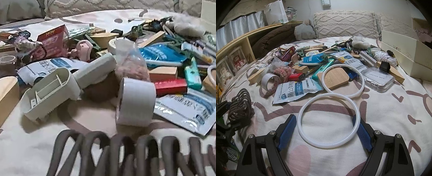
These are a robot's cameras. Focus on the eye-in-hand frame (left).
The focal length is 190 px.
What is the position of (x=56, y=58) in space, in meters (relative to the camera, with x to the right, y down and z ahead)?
(-0.071, -0.043, 0.254)

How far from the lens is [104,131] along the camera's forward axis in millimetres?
163

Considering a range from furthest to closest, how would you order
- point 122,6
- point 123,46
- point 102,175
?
point 122,6, point 123,46, point 102,175

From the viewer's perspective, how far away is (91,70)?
0.188 metres

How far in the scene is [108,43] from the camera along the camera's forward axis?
353 mm

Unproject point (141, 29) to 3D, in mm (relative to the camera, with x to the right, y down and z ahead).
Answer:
(73, -137, 416)

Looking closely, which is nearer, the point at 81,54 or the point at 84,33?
the point at 81,54

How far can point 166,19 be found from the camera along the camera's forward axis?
0.452 meters

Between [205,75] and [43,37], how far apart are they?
0.275m

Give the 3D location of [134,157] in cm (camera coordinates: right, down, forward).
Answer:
(1.4, 3.7, 9.3)

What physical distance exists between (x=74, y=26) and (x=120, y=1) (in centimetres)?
43.7

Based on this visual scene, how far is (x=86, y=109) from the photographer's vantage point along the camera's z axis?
19.0 cm

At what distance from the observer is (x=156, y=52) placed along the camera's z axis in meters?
0.261

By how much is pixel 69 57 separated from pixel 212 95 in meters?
0.236

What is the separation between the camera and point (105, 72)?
19.2 centimetres

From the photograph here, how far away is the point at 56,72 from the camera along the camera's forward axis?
0.202 m

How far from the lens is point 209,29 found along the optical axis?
520 mm

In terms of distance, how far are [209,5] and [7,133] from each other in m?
0.622

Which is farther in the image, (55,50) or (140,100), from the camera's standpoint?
(55,50)

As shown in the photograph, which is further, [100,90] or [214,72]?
[214,72]

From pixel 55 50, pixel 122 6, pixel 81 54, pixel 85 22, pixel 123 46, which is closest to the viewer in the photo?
pixel 55 50

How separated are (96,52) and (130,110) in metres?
0.200

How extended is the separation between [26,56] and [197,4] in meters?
1.024
